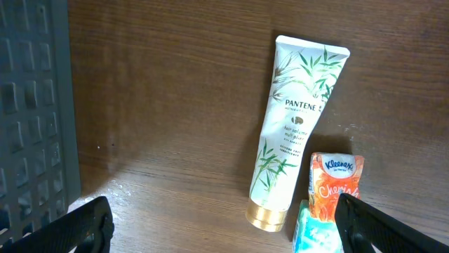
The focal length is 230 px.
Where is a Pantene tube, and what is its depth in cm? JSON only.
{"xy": [309, 62], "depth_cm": 23.4}
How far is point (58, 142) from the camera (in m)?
0.272
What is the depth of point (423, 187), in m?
0.273
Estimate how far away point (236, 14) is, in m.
0.251
